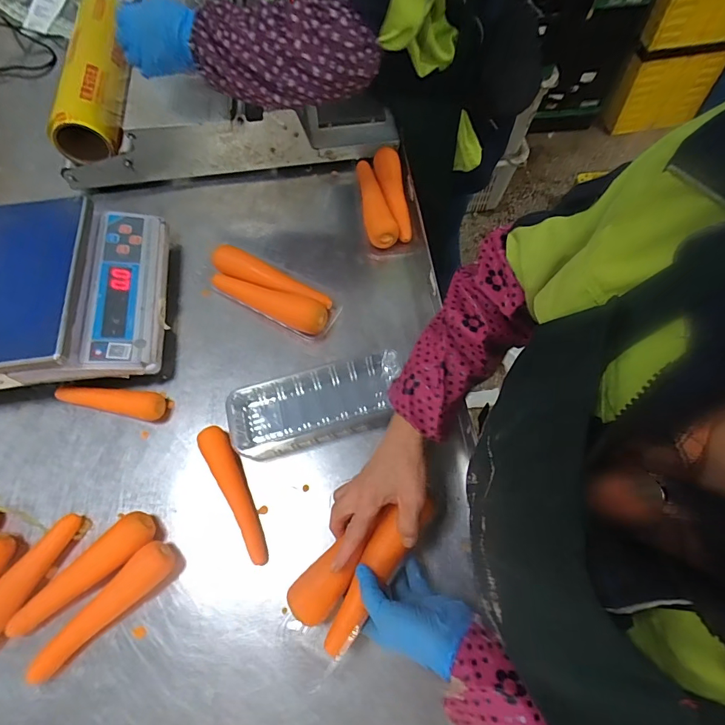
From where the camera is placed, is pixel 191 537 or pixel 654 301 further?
pixel 191 537

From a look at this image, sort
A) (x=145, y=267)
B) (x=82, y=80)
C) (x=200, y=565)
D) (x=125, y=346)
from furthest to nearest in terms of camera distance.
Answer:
(x=82, y=80)
(x=145, y=267)
(x=125, y=346)
(x=200, y=565)

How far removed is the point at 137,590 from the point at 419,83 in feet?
2.898

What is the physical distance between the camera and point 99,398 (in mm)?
591

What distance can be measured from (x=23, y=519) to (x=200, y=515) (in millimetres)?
232

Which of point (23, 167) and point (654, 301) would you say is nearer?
point (654, 301)

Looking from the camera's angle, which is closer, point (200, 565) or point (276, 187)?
point (200, 565)

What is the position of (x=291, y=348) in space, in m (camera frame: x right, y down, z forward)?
(-0.108, -0.021, 0.640)

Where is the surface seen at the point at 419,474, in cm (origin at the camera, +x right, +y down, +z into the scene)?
(5.8, 11.4, 42.9)

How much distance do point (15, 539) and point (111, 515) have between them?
0.109m

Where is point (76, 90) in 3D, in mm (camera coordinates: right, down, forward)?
(-477, -455, 705)

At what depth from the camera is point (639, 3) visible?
5.238 feet

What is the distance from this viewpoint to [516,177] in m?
2.023

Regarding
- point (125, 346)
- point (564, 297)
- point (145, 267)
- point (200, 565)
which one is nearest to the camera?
point (564, 297)

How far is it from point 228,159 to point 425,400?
60.5 centimetres

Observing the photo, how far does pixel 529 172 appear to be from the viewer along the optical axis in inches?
79.78

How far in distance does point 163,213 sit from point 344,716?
0.862 metres

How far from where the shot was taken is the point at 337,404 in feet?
1.943

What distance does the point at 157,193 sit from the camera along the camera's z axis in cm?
80.2

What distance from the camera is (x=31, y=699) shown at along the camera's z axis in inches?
18.58

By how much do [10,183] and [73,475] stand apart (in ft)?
2.055

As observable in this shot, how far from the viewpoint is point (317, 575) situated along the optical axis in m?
0.465

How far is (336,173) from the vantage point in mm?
809
